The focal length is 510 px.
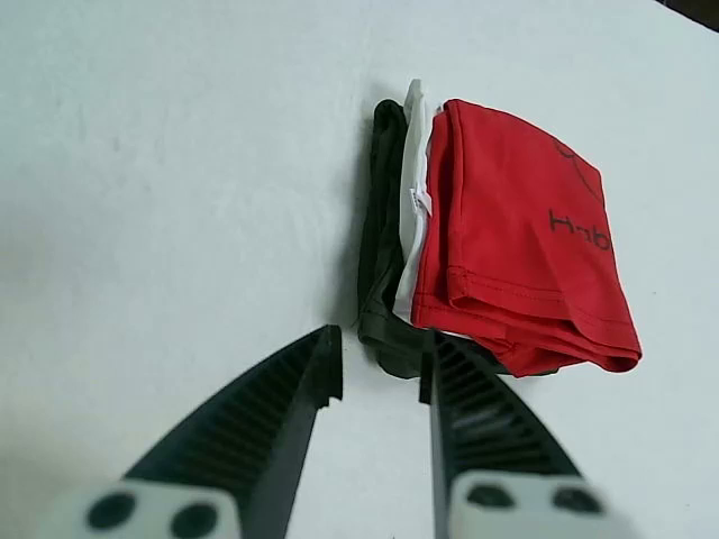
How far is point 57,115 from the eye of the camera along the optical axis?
0.284 meters

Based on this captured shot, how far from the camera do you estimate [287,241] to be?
0.316 metres

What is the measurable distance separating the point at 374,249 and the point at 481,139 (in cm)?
9.7

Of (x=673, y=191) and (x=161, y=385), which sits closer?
(x=161, y=385)

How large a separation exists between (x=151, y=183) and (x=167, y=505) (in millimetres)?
256

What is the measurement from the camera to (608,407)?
14.83 inches

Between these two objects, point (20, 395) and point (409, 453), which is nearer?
point (20, 395)

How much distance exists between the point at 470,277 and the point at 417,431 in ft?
0.363

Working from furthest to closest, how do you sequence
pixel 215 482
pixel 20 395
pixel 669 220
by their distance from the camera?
pixel 669 220 → pixel 20 395 → pixel 215 482

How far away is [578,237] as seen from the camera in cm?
32.7

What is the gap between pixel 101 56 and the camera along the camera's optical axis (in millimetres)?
300

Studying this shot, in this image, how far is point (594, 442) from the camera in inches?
14.38

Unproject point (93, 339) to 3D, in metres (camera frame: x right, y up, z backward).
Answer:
(-0.145, -0.037, -0.266)

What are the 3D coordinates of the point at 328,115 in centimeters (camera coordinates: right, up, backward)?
(-2.9, 10.6, -34.7)

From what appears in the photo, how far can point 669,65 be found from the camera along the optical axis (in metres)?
0.491

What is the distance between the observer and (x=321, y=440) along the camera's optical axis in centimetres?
29.7

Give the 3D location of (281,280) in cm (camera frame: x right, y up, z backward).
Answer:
(-5.5, -0.6, -30.9)

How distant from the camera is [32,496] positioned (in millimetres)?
241

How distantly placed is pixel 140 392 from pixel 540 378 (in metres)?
0.260

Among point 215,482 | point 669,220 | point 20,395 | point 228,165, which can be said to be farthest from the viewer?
point 669,220

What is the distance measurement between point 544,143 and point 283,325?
0.704ft

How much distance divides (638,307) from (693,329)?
6.1 cm

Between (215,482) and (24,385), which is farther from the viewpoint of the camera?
(24,385)
